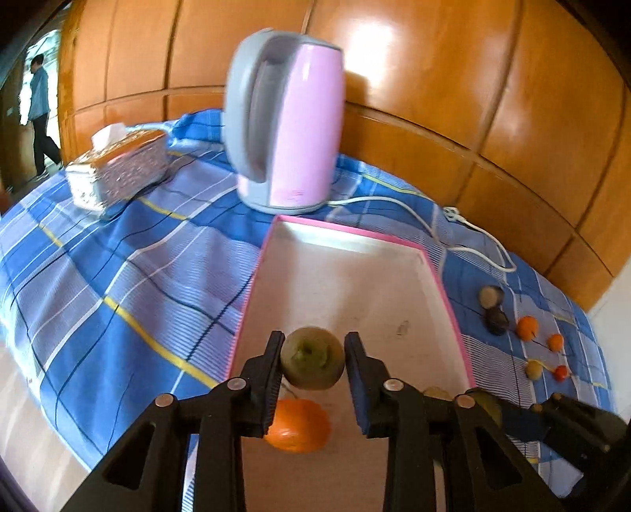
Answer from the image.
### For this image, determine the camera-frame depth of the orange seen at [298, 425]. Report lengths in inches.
4 in.

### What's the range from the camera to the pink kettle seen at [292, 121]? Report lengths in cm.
It's roughly 23 cm from the lens.

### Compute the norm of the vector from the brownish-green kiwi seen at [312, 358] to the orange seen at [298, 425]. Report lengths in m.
approx 0.05 m

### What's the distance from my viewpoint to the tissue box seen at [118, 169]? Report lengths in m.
0.24 m from the camera.

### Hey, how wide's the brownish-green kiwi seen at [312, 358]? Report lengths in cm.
Maybe 3 cm.

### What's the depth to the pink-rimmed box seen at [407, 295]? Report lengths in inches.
Depth: 10 in.

